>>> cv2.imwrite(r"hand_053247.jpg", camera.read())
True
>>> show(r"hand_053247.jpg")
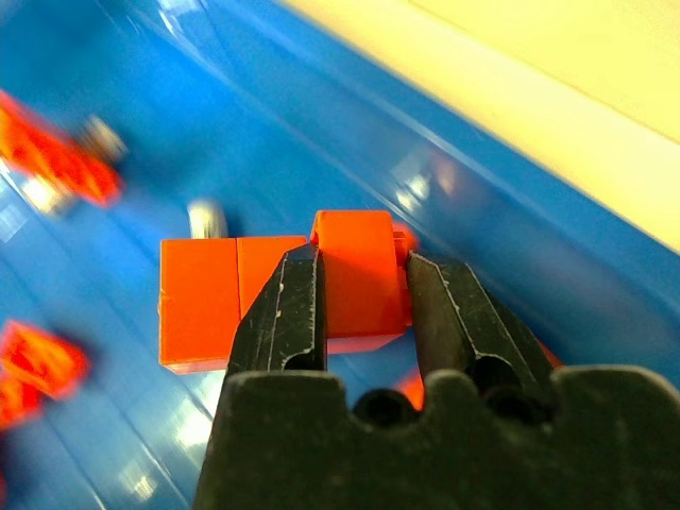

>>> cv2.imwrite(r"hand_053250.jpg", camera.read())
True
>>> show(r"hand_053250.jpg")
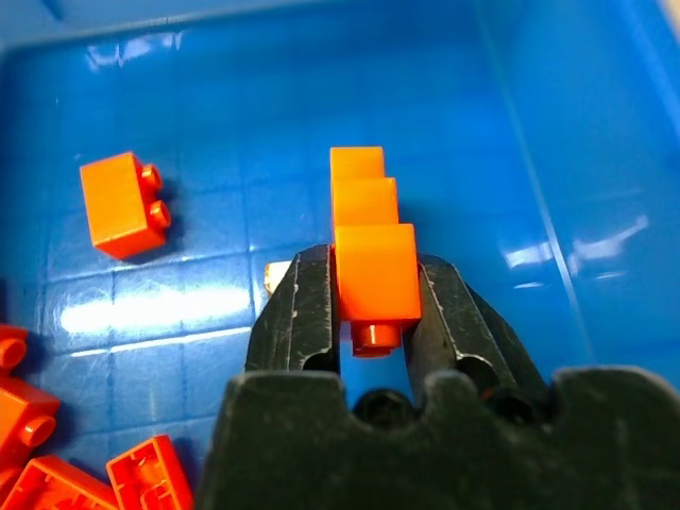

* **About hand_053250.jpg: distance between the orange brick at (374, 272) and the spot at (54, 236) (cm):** 12.9
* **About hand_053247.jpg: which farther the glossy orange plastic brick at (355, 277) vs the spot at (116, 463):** spot at (116, 463)
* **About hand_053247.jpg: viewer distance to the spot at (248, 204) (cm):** 17.2
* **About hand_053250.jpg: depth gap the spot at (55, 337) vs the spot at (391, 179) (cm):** 2.9
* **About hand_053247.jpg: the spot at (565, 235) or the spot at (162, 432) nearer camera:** spot at (565, 235)
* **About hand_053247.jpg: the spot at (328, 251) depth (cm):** 10.9
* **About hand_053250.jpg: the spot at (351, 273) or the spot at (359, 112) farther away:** spot at (359, 112)
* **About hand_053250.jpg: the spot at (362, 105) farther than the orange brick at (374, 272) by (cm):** 8.1
